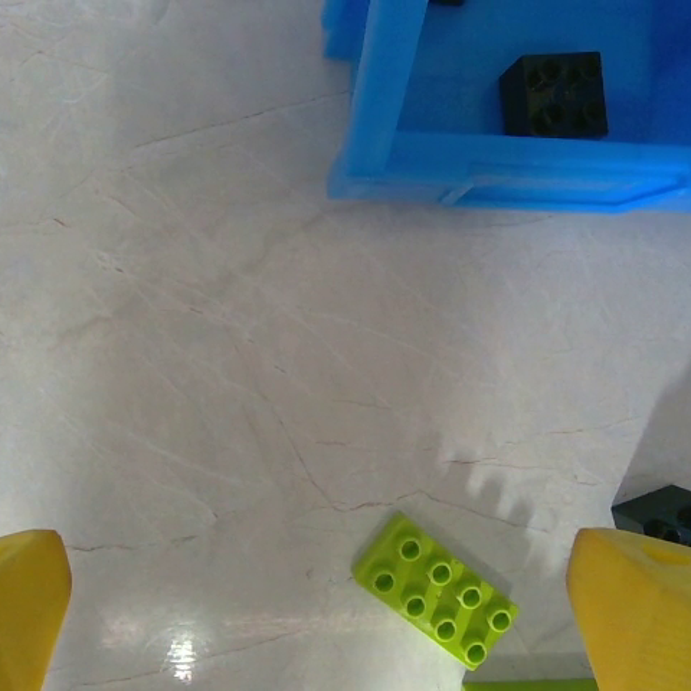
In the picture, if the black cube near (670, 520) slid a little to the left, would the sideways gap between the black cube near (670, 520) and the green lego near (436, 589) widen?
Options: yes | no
no
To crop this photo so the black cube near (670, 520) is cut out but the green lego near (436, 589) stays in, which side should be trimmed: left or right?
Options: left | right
right
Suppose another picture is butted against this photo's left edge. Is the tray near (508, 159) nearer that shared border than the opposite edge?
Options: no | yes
no
